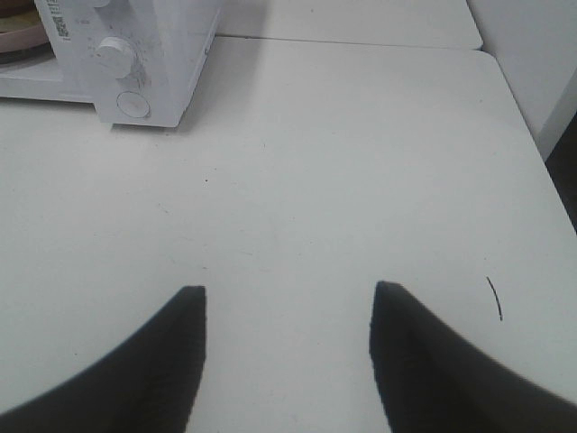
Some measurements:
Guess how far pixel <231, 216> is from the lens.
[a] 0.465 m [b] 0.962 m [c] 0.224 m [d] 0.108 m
a

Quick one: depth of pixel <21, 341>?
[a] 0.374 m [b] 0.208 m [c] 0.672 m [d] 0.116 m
a

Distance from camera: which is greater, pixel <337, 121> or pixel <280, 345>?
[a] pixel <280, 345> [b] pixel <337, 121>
b

